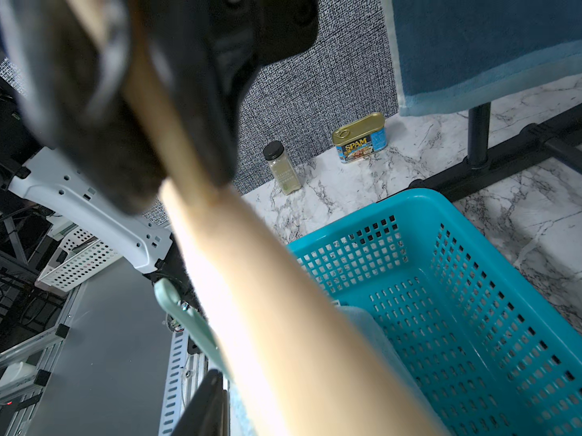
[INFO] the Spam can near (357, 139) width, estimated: 7 cm
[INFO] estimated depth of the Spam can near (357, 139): 53 cm
